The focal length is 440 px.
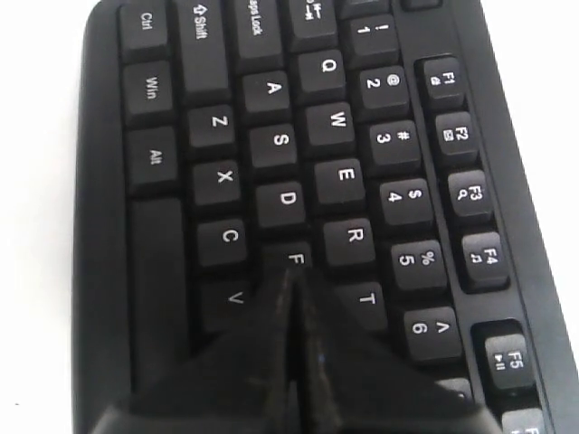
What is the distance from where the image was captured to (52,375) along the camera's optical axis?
0.488ft

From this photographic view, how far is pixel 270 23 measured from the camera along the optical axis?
0.506 ft

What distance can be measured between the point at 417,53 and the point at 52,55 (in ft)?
0.45

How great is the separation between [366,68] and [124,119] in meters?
0.08

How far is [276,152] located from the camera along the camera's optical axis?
0.471ft

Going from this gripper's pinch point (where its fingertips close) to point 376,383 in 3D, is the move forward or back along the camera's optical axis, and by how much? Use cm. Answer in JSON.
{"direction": "back", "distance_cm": 5.7}

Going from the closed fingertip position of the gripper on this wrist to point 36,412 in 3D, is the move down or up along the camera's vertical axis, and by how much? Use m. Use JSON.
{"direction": "down", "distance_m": 0.036}

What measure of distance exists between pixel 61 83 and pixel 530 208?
0.17 metres

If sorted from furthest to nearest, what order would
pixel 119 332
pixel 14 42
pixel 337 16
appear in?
1. pixel 14 42
2. pixel 337 16
3. pixel 119 332

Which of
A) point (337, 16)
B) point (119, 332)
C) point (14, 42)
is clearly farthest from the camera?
point (14, 42)

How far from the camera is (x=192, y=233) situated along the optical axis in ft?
0.46

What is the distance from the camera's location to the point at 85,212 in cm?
14.6

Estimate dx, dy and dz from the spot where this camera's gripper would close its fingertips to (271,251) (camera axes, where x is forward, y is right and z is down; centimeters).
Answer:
(1.6, -0.7, -1.8)

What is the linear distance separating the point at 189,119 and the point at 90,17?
58 mm

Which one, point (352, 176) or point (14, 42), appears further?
point (14, 42)

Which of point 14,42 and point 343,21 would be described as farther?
point 14,42

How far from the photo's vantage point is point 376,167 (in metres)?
0.14

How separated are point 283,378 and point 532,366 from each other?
0.319 feet

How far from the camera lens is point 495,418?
0.12 m

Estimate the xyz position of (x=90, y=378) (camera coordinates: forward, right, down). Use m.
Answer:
(0.134, -0.059, 0.053)

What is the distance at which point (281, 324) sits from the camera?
86 mm

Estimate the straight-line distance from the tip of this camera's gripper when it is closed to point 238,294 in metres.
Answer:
0.02

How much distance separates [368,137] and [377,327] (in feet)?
0.19

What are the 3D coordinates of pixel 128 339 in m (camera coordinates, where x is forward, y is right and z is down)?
(0.135, -0.048, 0.042)

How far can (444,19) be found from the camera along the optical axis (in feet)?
0.51

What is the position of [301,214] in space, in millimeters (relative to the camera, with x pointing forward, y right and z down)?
(138, 4, 5)
